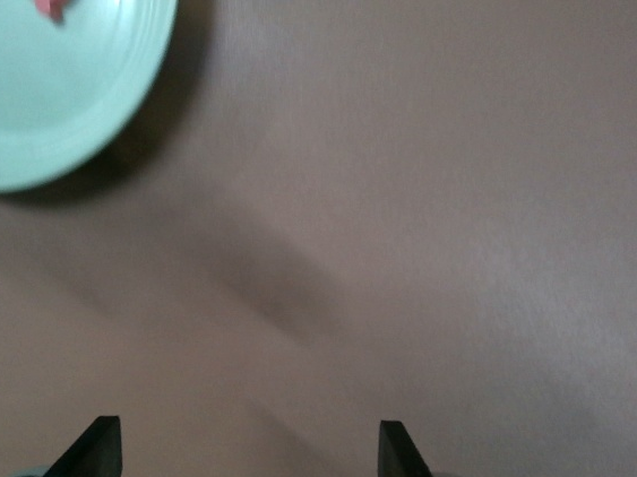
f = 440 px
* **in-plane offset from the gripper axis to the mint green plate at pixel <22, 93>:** left 119 millimetres, then up 149 millimetres
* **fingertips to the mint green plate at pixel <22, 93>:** 202 millimetres
